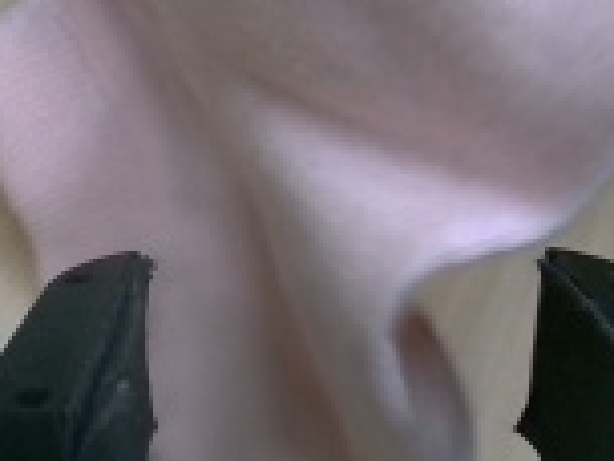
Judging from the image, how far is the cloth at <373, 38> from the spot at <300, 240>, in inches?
1.0 inches
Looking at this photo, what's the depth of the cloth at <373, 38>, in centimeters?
10.2 centimeters
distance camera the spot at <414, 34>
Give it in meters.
0.100 meters
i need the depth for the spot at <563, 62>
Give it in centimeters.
9.7 centimeters
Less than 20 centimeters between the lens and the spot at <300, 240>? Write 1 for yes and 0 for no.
1
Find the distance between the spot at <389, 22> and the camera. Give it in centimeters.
10.0 centimeters
